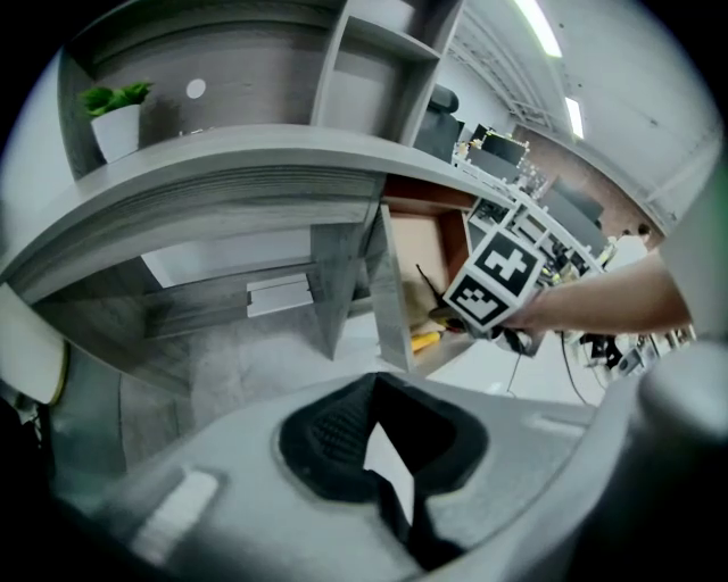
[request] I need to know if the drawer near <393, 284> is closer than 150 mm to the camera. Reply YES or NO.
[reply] NO
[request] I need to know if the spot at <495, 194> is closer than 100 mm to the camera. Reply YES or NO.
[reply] NO
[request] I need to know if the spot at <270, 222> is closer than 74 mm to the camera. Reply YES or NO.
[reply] NO
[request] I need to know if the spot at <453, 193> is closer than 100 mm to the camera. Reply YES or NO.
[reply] NO
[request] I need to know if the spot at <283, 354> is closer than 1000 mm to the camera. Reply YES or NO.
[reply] YES
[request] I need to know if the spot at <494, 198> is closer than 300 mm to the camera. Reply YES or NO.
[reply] YES
